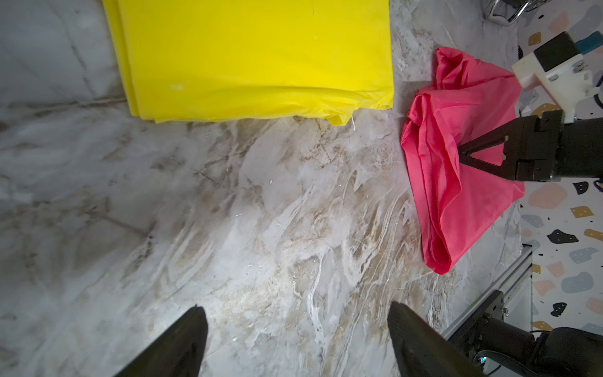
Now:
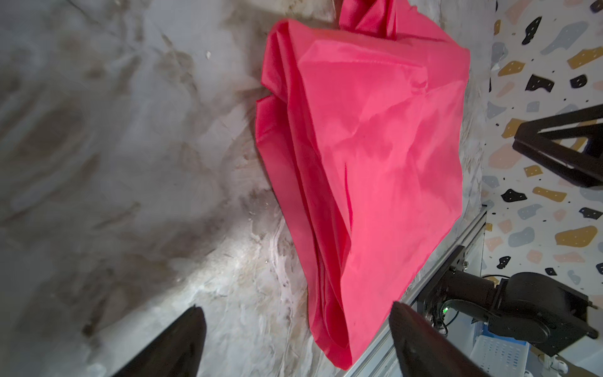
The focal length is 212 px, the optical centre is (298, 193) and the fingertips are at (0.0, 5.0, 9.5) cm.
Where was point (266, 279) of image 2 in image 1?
[304, 325]
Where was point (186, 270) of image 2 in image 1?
[254, 318]
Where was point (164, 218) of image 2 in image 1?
[242, 286]
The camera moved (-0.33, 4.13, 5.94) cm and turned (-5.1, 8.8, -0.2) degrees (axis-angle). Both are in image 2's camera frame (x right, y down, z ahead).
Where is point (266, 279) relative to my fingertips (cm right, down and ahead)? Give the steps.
In image 1: (304, 325)
Lens distortion: small, but non-square pixels can throw off triangulation
Depth: about 14.5 cm
Right of the camera: about -2.2 cm
Down from the camera: about 5.5 cm
Offset = (right, down, depth) - fingertips = (-2.2, 5.5, 14.5) - (0.0, 5.0, 9.5) = (-2.2, 0.5, 5.0) cm
Would closing now pinch that exact spot? no
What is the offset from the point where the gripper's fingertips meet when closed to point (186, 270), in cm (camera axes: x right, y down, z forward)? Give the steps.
In image 1: (254, 318)
Lens distortion: small
Without the rotation = (254, 318) rotated by (5.1, -8.8, 0.2) degrees = (221, 298)
Disparity in x = 221 - 186 = 35 px
Pixels from centre = 221 - 298 = -77 px
Depth = (focal length * move right - pixels from centre * move ahead) / disparity = (212 * (-0.33) - (-77) * 5.94) / 35 = (-69.96 - (-457.38)) / 35 = 387.42 / 35 = 11.1 cm
Right of the camera: about -5.9 cm
Down from the camera: about 3.7 cm
Offset = (right, down, depth) - fingertips = (-5.9, 3.7, 11.1) - (0.0, 5.0, 9.5) = (-5.9, -1.3, 1.6) cm
Would closing now pinch that exact spot? no
